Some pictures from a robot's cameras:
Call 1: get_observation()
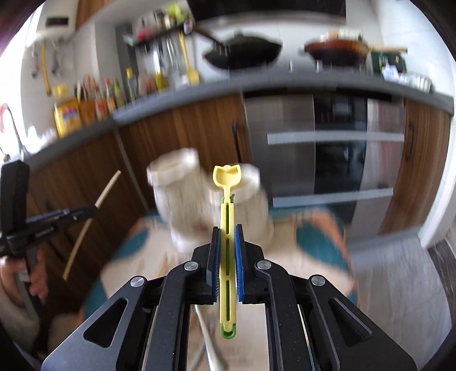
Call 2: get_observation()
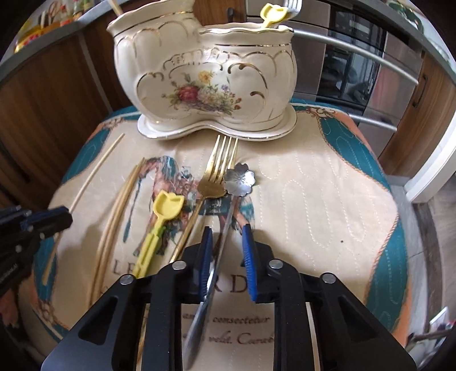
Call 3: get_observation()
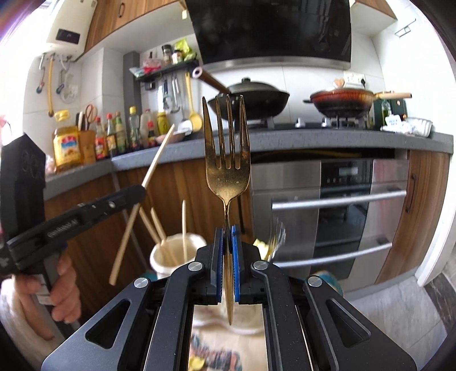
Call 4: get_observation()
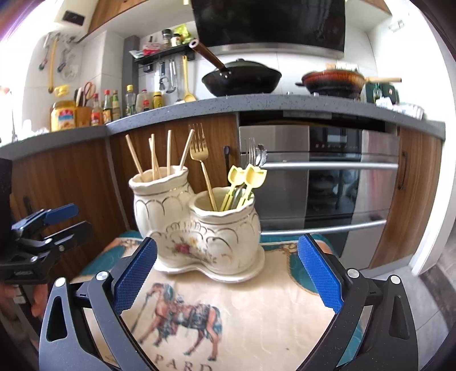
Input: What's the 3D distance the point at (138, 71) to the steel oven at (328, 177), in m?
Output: Around 1.285 metres.
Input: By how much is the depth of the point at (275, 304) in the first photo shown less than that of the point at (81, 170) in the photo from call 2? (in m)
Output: 0.127 metres.
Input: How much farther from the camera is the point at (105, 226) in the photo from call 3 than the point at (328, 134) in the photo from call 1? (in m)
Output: 0.070 metres.
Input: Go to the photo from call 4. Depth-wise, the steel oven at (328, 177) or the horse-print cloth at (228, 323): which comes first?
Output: The horse-print cloth.
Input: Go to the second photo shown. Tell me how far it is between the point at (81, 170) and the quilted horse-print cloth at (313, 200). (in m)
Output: Around 0.282 metres.
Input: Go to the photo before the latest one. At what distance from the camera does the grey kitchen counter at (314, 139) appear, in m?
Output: Around 0.388 metres.
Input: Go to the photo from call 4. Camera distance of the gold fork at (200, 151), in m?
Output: Around 0.260 metres.
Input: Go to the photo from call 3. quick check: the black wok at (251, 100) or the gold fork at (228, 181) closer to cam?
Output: The gold fork.
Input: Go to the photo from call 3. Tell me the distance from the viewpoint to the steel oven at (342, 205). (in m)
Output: Around 0.412 metres.
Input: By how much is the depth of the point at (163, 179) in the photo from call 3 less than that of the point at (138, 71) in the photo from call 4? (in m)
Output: 0.390 metres.
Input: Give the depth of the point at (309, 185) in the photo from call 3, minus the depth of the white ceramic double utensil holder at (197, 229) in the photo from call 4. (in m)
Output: 0.257 metres.
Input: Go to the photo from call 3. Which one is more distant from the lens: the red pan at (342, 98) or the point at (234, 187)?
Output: The red pan at (342, 98).
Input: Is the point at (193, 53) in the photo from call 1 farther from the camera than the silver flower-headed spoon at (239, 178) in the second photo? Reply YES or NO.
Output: YES.
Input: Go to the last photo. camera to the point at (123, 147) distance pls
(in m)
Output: Around 0.521 metres.
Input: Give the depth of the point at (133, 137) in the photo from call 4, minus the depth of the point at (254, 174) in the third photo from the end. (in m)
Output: 0.351 metres.
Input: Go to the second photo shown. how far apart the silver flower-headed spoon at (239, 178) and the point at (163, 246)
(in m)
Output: Around 0.084 metres.
